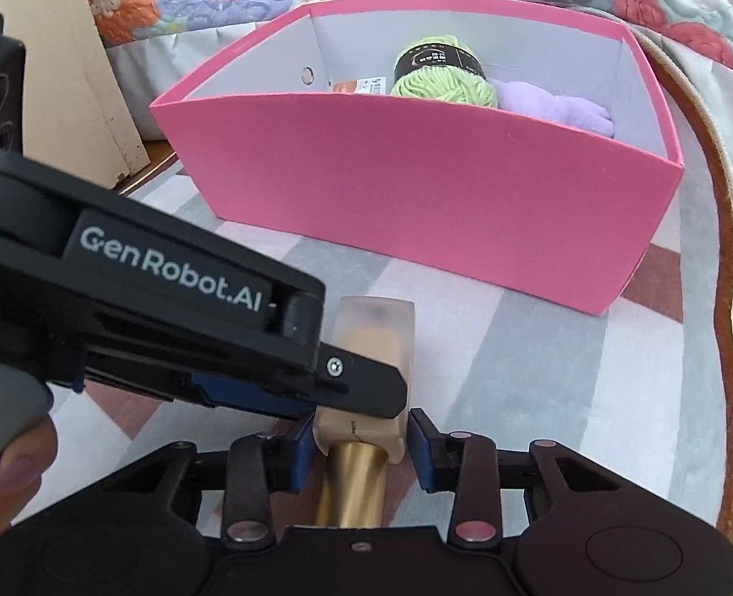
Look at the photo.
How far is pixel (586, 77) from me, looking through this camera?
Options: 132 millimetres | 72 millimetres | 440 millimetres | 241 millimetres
241 millimetres
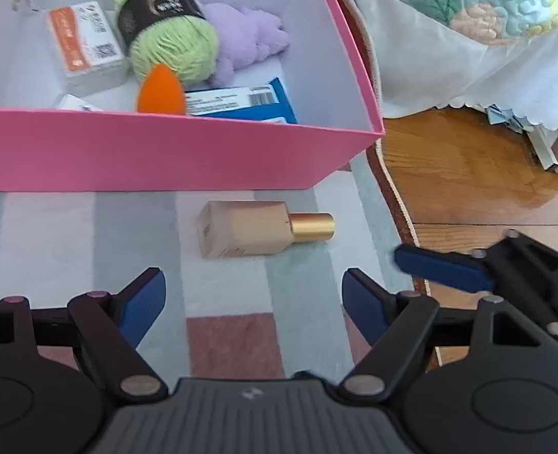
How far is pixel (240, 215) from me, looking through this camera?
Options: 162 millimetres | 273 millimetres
273 millimetres
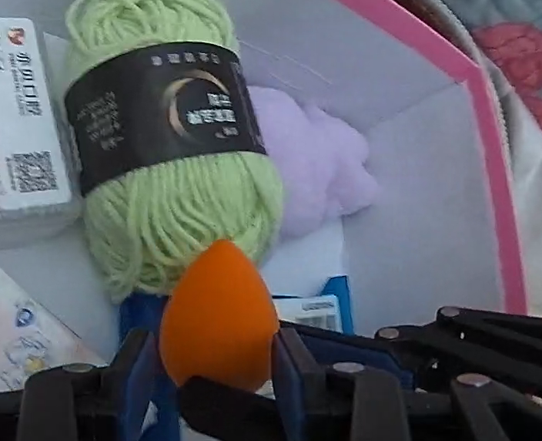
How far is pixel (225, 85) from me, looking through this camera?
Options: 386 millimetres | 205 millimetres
205 millimetres
